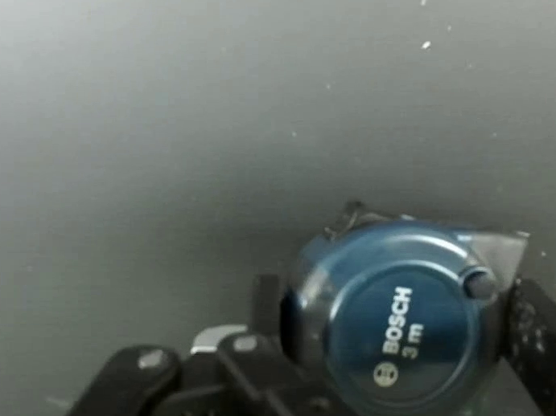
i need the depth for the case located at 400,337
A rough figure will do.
15 centimeters from the camera.

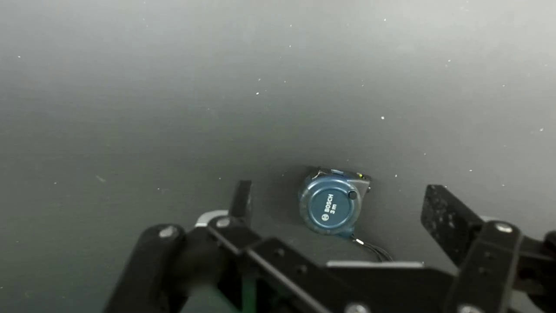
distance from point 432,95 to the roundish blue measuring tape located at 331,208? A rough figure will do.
~14 centimeters

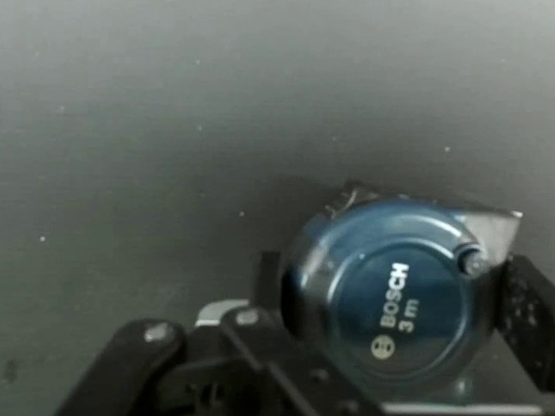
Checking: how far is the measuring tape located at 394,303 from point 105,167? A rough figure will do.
Just about 10 centimeters.

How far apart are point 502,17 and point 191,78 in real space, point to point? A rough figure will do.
Roughly 9 centimeters.

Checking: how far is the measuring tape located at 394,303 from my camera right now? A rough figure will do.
It's 15 centimeters away.

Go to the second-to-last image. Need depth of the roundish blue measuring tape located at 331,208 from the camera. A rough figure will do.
About 30 centimeters from the camera.

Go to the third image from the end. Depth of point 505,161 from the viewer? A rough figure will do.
About 20 centimeters.

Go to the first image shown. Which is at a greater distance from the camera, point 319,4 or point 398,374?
Point 319,4 is the farther one.

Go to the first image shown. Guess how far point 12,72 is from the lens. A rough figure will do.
Roughly 20 centimeters from the viewpoint.

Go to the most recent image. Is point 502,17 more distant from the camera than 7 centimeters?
Yes.

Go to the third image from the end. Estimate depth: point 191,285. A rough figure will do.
It's roughly 22 centimeters from the lens.

